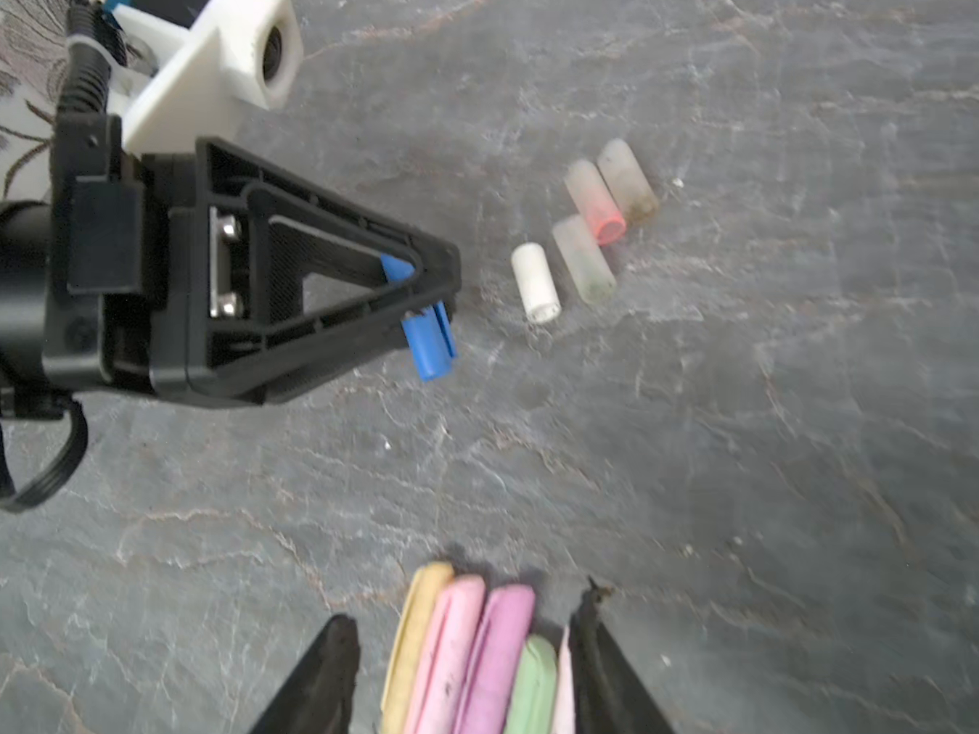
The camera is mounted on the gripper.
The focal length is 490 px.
Centering the tool tip on the pens at [488, 659] calls for a sideways translation of 12 mm right.
From the lens, the pens at [488, 659] is about 171 mm away.
